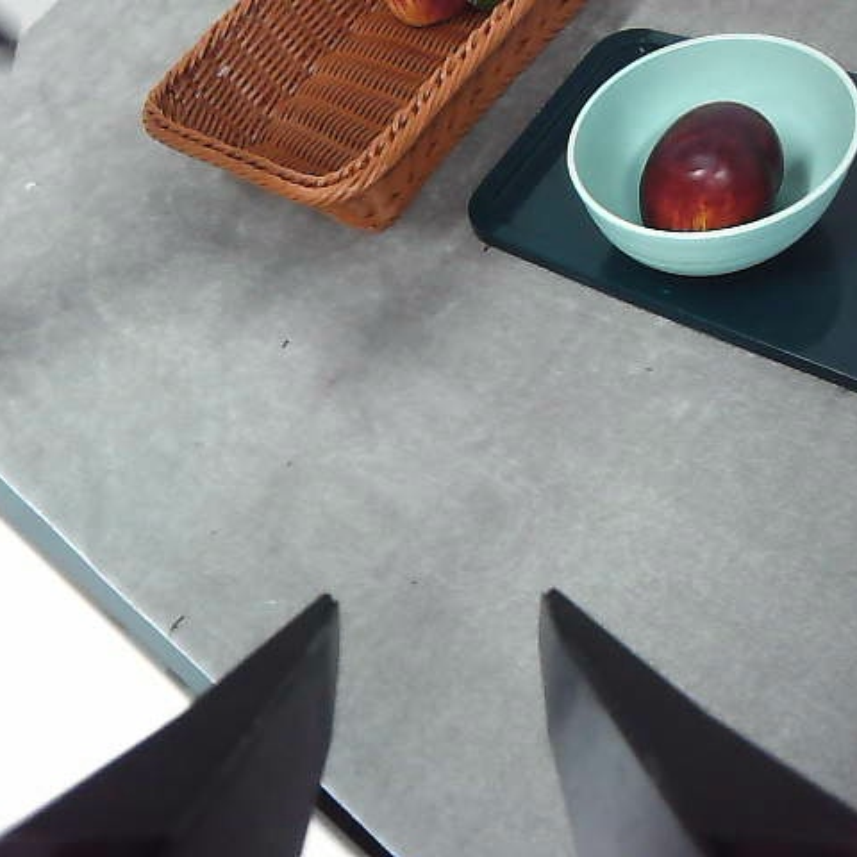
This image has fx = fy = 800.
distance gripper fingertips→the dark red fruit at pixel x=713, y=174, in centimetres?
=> 28.1
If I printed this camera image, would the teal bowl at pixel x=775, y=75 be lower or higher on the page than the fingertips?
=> higher
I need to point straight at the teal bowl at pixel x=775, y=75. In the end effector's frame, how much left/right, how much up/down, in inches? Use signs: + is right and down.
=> [6.1, -3.5]
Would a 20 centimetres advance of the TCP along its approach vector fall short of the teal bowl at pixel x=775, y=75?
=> yes
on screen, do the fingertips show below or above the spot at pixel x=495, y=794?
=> above
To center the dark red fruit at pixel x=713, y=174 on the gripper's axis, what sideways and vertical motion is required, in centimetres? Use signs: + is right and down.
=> [11.7, -4.8]
